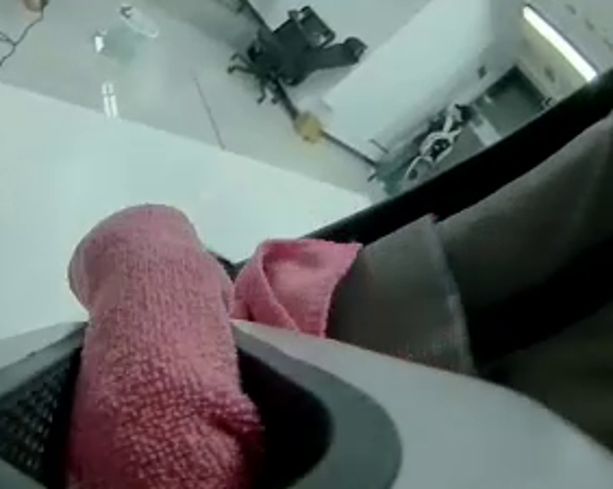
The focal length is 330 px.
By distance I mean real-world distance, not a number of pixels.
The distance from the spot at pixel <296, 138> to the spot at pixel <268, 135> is fifty-five centimetres.
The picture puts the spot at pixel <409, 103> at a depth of four hundred fourteen centimetres.
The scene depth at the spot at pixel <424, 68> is three hundred sixty centimetres.
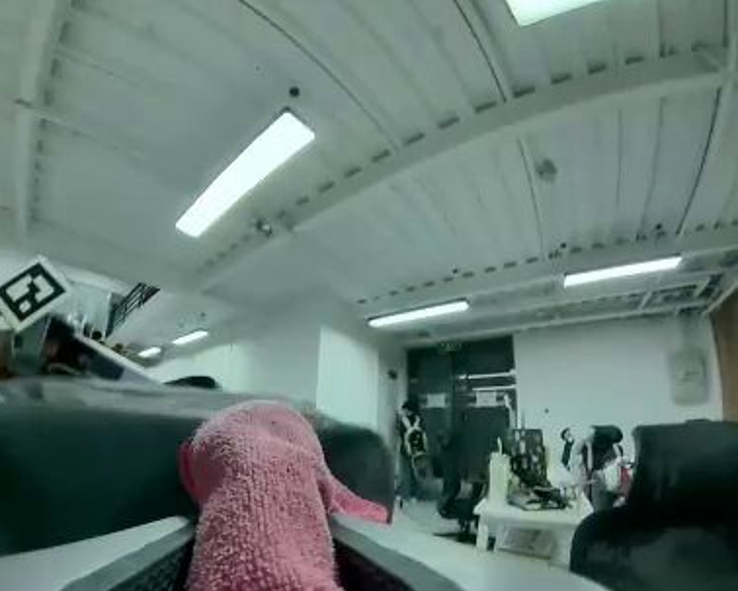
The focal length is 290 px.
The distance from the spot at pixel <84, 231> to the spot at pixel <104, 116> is one hundred fifty-seven centimetres.
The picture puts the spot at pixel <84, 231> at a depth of two hundred eighteen centimetres.
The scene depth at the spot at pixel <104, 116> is one hundred thirty-four centimetres.
